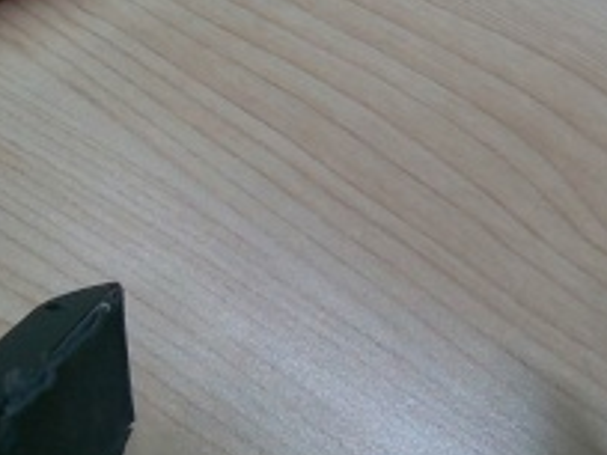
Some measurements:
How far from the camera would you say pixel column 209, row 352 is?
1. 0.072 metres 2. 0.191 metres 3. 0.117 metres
3.
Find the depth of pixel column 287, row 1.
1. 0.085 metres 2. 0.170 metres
2.
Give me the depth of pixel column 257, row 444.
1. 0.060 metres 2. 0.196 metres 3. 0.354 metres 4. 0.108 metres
4.
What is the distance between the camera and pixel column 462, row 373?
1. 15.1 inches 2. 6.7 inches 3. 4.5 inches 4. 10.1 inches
3.
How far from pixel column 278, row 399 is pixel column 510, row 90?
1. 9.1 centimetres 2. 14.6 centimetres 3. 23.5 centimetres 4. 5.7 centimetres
1.
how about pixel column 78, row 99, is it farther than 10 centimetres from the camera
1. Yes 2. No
1.
